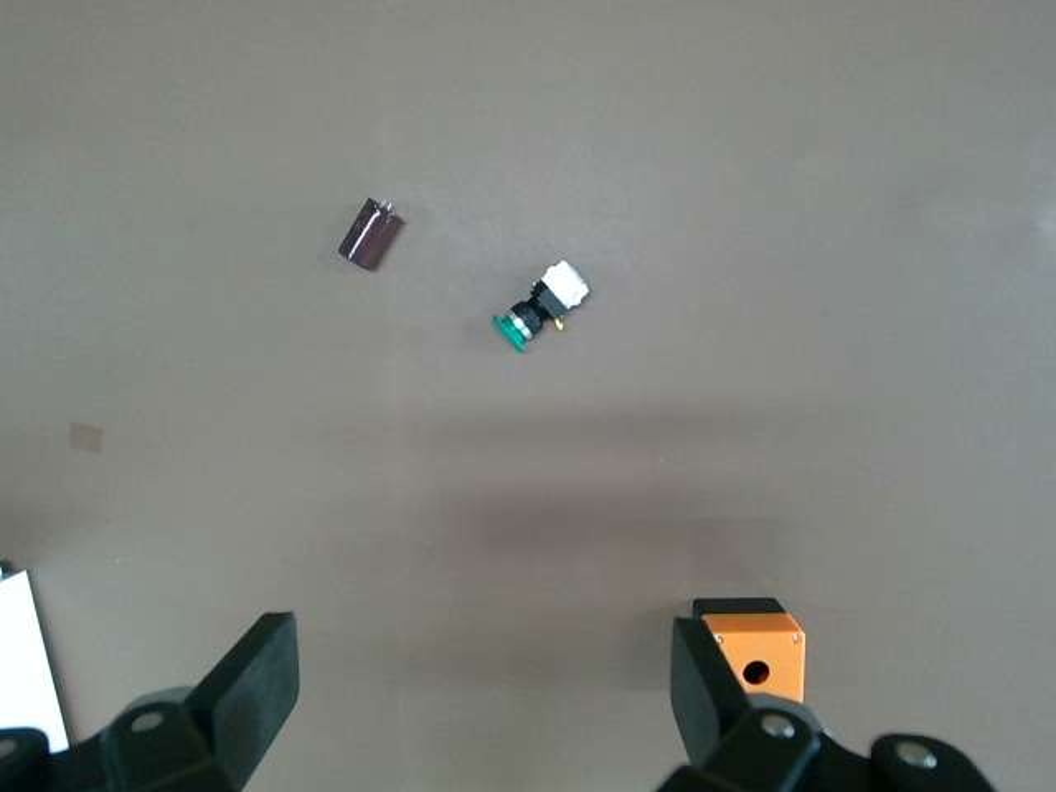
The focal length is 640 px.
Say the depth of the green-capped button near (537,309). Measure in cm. 51.9
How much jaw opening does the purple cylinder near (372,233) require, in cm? 3.3
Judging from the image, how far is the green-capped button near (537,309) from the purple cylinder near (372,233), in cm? 14.6
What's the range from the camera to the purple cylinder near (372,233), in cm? 51.3
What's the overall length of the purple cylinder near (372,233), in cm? 5.3
